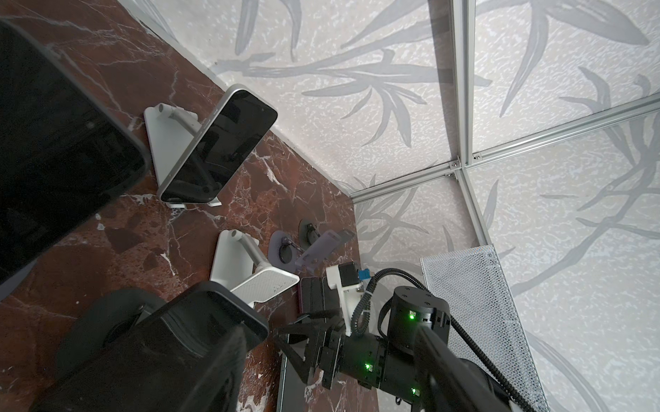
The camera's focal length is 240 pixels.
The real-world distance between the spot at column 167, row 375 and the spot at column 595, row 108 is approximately 97.1 centimetres.
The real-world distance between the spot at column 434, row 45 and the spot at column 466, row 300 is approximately 55.4 centimetres.
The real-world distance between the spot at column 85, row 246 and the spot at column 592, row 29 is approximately 79.7 centimetres.
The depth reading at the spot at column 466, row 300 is 61.0 centimetres.
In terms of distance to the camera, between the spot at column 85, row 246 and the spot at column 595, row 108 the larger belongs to the spot at column 595, row 108.
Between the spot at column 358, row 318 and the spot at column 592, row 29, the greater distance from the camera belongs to the spot at column 592, row 29.
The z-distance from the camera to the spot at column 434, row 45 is 42.8 centimetres.
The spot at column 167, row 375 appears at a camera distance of 17.3 centimetres.
